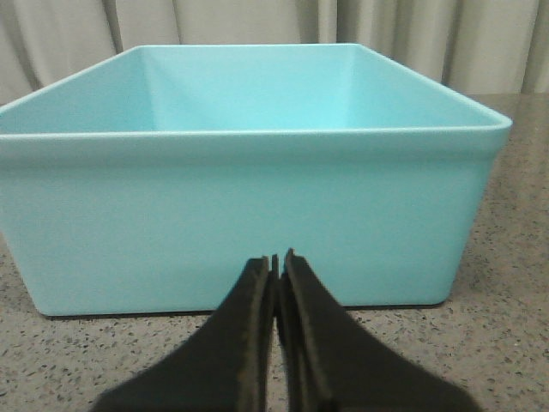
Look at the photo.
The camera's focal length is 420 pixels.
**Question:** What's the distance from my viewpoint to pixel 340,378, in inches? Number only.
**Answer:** 2.5

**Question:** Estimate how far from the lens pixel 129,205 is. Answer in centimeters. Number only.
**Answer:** 18.7

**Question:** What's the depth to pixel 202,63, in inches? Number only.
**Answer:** 18.1

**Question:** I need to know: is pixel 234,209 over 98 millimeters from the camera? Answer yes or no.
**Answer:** Yes

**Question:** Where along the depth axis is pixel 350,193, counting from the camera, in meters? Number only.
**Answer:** 0.186

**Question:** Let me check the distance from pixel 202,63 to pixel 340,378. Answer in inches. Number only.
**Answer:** 17.3

